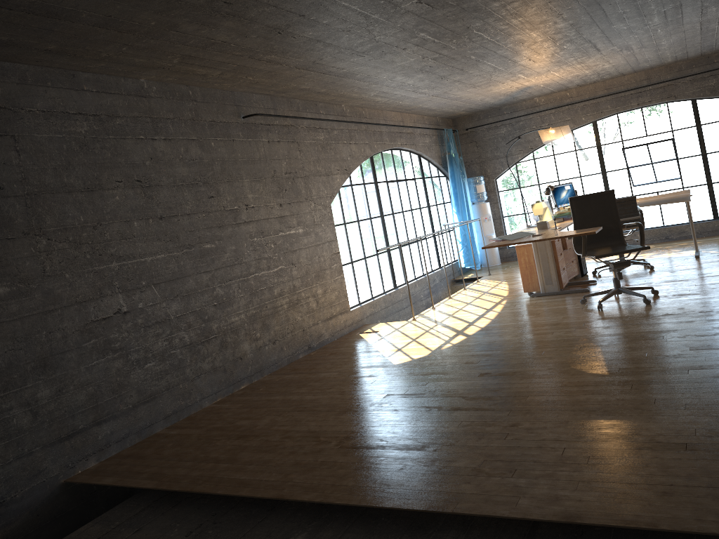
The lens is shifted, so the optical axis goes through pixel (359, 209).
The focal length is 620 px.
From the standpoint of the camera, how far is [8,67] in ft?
12.3

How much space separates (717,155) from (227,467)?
1902cm

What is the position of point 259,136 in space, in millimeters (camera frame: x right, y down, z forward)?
(-936, -681, 5796)

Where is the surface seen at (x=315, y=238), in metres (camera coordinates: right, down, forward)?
(-0.45, 0.30, 6.33)

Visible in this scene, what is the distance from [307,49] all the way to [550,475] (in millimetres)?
3343

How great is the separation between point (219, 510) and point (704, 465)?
7.14ft

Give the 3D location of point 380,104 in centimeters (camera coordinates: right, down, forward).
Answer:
(26, -131, 769)

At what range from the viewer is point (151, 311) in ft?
14.4

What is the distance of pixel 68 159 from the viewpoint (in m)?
4.01

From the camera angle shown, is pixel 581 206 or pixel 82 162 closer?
pixel 82 162

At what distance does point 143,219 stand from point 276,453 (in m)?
1.97

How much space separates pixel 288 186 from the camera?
607 centimetres

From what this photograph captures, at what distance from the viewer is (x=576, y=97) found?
31.2ft

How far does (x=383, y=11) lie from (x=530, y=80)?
4397mm

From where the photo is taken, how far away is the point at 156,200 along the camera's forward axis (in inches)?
181

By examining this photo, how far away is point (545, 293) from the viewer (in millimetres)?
6594

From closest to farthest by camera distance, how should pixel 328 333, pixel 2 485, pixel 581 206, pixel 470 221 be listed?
pixel 2 485 → pixel 581 206 → pixel 328 333 → pixel 470 221

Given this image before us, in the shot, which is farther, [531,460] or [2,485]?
[2,485]

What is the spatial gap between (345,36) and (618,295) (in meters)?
3.60

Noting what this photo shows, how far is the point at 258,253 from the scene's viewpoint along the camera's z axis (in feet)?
18.0

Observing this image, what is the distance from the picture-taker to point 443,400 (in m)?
3.81

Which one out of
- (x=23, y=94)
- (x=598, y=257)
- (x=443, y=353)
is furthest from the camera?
(x=598, y=257)

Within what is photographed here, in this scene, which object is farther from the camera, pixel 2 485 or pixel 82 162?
pixel 82 162
